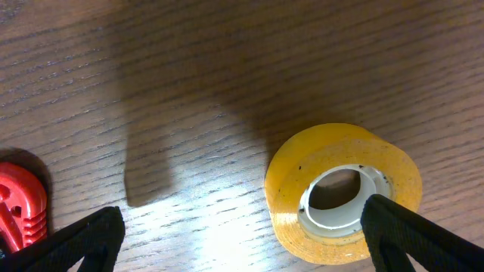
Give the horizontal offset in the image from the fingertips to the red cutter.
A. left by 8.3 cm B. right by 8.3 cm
A
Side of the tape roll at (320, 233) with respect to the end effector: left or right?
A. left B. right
B
